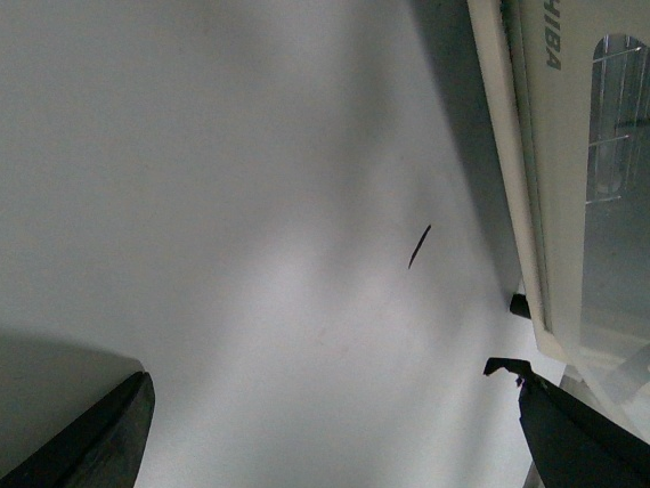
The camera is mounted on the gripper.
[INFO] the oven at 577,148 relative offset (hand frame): 0.088 metres to the right, 0.033 metres up, 0.073 metres forward
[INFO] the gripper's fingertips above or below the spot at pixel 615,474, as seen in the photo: above
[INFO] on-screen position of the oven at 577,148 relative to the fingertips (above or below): above
